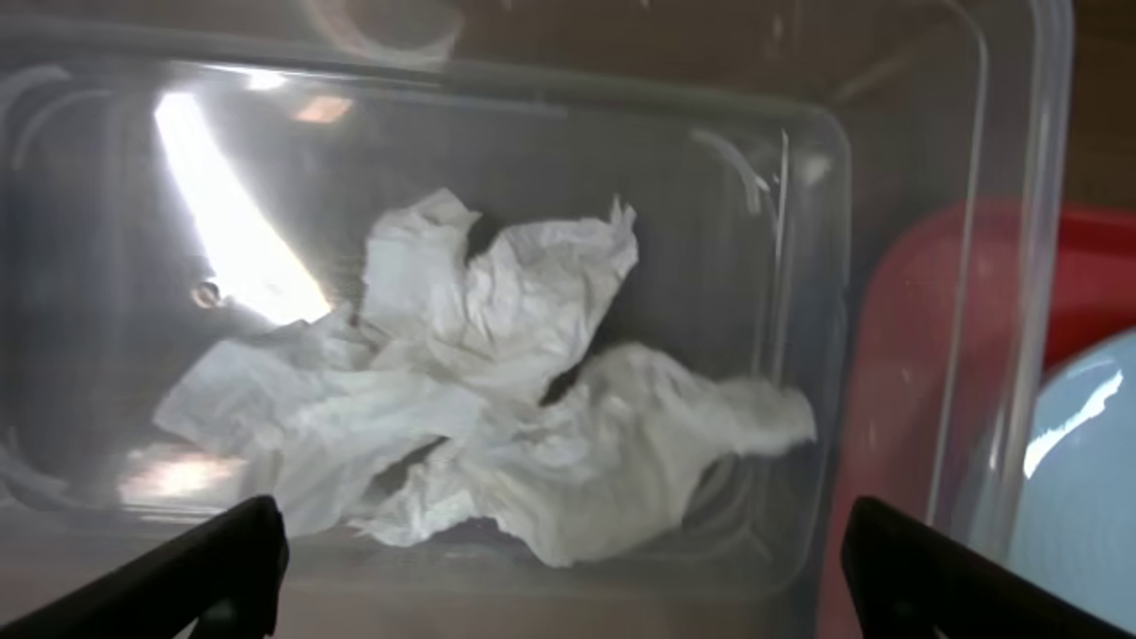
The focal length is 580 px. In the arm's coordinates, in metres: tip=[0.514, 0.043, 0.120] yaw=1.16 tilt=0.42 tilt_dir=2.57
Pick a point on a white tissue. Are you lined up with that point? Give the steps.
White tissue: pixel (577, 471)
Going straight down, the gripper lands at: (545, 416)
Gap right in the image ≈ 0.012 m
Gap up in the image ≈ -0.019 m
Image right, in the arm's axes = (cos(yaw), sin(yaw)) = (cos(1.16), sin(1.16)) = (0.399, 0.917)
Image up, in the arm's axes = (-sin(yaw), cos(yaw)) = (-0.917, 0.399)
Move = gap right × image right + gap up × image up = 0.012 × (0.399, 0.917) + (-0.019) × (-0.917, 0.399) = (0.022, 0.003) m
Target = tip + move = (0.514, 0.043) + (0.022, 0.003) = (0.536, 0.046) m
Distance to move = √(0.022² + 0.003²) = 0.022 m
Lined up (within 0.02 m)? 0.022 ≥ 0.02, so no
